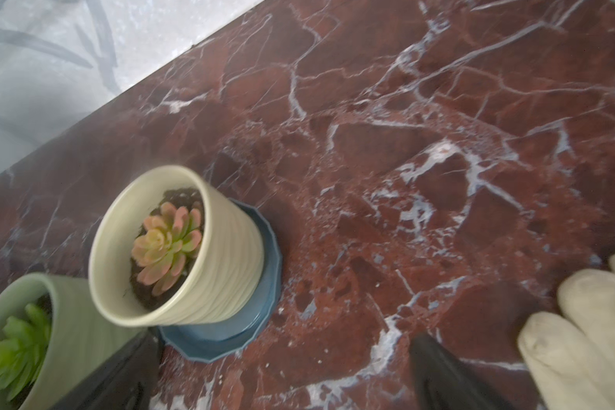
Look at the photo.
how far left or right do the fingers have to go to be in line with the succulent near [165, 249]
Measure in centimeters. Tell me briefly.
Answer: Roughly 8.2 centimeters to the left for the succulent near [165, 249].
Does the cream pot near [232, 249] lie on the left-hand or right-hand side of the gripper? Tell me briefly.
Answer: The cream pot near [232, 249]? left.
How far does the camera sit from the cream pot near [232, 249] in centimeters? Answer in a sentence.
Answer: It's about 18.5 centimeters away.
From where this photo was taken, how far away is the succulent near [165, 249] in centimeters? Tell me briefly.
Answer: Looks like 18.3 centimeters.
